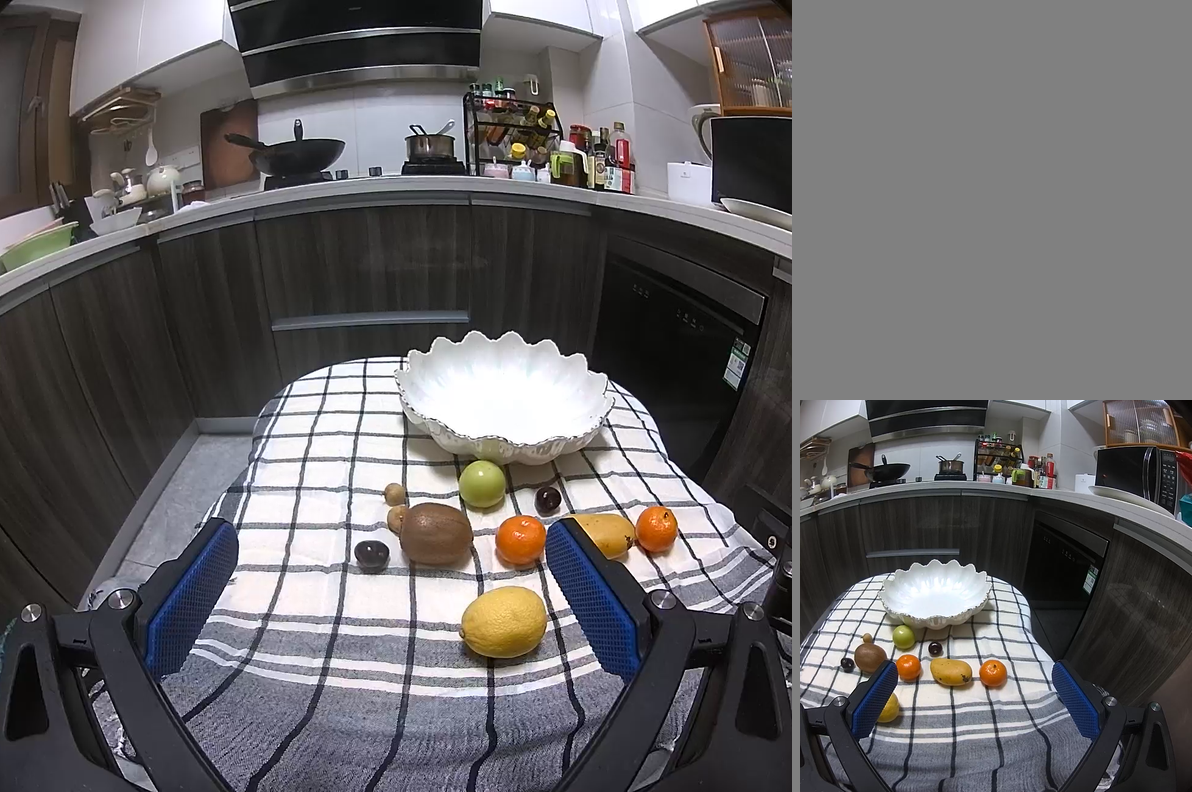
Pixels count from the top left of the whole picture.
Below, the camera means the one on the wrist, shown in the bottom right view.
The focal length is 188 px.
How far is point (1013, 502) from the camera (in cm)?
87.3
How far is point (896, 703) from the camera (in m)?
0.24
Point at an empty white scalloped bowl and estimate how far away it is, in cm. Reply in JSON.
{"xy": [935, 595], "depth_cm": 52.6}
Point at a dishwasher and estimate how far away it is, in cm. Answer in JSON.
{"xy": [1062, 561], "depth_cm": 64.8}
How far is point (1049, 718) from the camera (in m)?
0.23
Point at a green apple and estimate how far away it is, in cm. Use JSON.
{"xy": [903, 637], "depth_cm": 34.7}
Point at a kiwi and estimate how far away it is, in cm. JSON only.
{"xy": [870, 657], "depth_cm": 28.3}
